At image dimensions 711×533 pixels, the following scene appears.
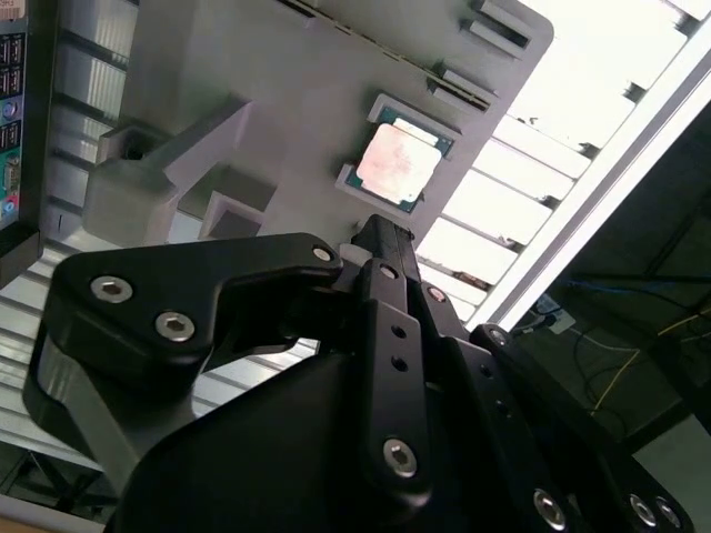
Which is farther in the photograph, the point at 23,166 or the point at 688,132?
the point at 688,132

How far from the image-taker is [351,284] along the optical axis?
0.117 m

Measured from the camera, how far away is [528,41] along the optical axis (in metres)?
0.223

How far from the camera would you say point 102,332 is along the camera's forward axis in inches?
2.57

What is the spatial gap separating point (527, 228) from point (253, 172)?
0.638 ft

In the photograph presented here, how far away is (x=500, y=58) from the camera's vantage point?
0.249 m

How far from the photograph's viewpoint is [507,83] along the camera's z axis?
0.839 feet

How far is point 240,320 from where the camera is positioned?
0.320ft

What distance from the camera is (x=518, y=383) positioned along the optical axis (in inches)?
4.09

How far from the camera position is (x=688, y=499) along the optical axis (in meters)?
1.440

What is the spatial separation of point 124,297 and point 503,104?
0.251 m

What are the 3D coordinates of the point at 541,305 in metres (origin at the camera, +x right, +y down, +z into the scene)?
(0.561, 0.125, 1.310)

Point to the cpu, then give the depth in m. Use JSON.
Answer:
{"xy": [396, 163], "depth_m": 0.271}

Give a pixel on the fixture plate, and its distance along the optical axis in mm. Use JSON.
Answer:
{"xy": [289, 79], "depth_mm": 263}

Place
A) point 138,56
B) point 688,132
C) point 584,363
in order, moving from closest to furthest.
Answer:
point 138,56, point 688,132, point 584,363

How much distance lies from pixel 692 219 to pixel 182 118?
1.328m

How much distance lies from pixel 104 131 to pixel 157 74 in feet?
0.196

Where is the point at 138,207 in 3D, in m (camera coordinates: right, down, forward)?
(-0.078, -0.021, 0.157)

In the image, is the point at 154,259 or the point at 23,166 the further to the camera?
the point at 23,166
